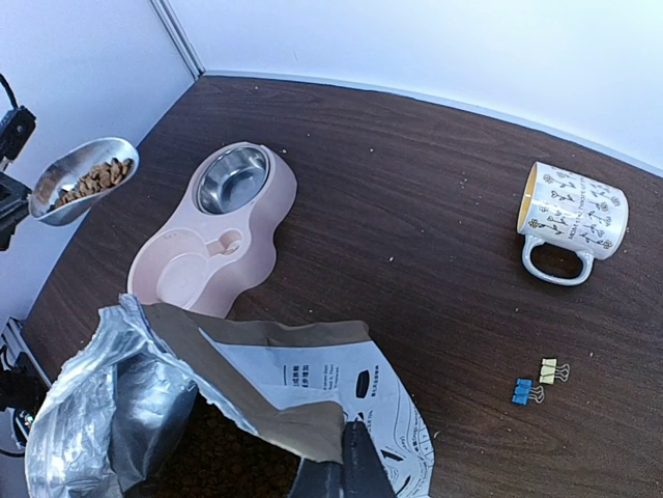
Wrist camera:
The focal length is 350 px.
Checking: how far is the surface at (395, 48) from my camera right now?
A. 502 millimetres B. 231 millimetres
A
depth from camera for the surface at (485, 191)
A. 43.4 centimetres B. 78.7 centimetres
A
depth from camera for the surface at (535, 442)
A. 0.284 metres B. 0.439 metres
A
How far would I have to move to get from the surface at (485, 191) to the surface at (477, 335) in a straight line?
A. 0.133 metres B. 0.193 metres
B
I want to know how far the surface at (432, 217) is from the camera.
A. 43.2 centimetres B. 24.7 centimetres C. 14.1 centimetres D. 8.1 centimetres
A
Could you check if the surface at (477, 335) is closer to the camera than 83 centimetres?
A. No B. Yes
B
